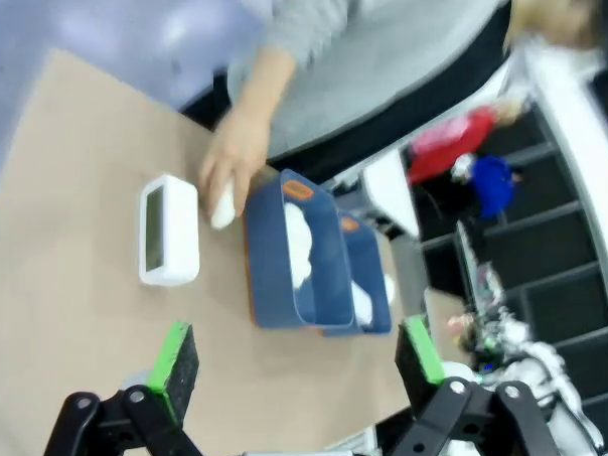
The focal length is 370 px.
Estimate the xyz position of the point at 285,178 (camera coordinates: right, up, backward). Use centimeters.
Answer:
(-3.4, 9.0, -66.4)

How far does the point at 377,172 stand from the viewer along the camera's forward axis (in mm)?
1510

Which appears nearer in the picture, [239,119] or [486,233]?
[239,119]

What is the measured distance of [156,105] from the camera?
1.752 ft

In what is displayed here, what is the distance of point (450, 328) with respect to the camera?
222.5 cm

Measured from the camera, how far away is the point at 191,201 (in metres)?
0.46

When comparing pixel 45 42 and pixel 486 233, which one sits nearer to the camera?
pixel 45 42

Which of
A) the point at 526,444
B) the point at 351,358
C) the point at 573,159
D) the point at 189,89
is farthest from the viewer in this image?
the point at 573,159

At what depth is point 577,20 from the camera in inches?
18.30

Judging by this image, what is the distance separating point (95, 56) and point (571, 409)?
222.4 cm

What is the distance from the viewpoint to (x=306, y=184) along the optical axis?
709 millimetres

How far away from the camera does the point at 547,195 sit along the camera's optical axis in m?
4.05

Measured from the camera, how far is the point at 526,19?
0.53 metres

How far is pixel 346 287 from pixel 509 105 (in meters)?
2.20

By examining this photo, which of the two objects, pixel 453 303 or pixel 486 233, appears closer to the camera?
pixel 453 303

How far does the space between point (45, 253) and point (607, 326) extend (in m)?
4.97

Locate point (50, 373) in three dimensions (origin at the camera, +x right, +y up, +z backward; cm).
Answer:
(-26.8, -15.5, -29.9)

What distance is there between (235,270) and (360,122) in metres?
0.39

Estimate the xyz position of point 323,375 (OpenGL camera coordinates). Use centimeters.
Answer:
(4.1, -30.5, -71.2)

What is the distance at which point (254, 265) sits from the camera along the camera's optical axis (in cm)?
60.3

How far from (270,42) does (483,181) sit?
2.93 metres

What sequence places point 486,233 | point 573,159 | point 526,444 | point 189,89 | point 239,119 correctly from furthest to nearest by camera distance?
point 486,233
point 573,159
point 189,89
point 239,119
point 526,444

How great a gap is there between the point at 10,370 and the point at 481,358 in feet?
3.66
